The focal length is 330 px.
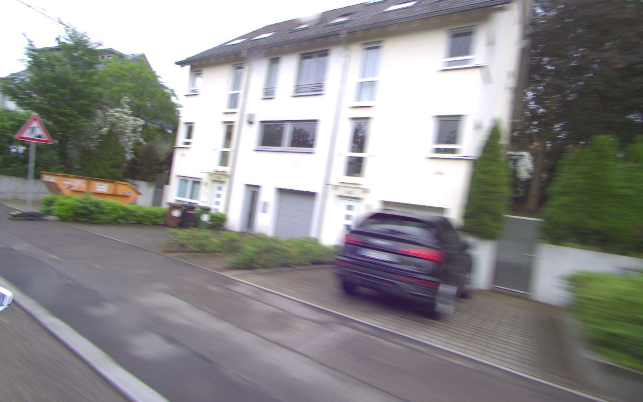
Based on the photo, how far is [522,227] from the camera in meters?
9.13

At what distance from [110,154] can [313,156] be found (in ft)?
42.4

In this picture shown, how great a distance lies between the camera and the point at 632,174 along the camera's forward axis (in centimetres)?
794

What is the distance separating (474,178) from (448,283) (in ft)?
18.6

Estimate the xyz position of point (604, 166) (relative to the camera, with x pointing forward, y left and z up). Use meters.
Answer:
(8.13, -6.91, 1.02)

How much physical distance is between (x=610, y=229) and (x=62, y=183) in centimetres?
1870

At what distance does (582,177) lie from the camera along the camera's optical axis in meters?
8.40

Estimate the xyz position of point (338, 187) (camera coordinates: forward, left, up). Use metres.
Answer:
(12.38, -0.57, 0.81)

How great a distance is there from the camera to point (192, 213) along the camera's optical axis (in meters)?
13.3

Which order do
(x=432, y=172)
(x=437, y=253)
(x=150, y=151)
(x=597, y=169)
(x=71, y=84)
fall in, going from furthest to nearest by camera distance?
(x=150, y=151) → (x=71, y=84) → (x=432, y=172) → (x=597, y=169) → (x=437, y=253)

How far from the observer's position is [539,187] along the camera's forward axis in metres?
24.7

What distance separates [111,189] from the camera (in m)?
15.3

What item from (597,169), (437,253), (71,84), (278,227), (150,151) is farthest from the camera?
(150,151)

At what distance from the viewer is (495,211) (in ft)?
30.5

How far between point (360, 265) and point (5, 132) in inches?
660

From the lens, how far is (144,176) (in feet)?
65.2

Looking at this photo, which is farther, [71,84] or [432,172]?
[71,84]

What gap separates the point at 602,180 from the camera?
805 centimetres

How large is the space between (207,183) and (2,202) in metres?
8.07

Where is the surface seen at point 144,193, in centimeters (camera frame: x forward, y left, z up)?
(1948, 1050, 95)

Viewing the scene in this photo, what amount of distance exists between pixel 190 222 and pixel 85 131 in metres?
9.81

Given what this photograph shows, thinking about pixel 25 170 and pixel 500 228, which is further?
pixel 25 170
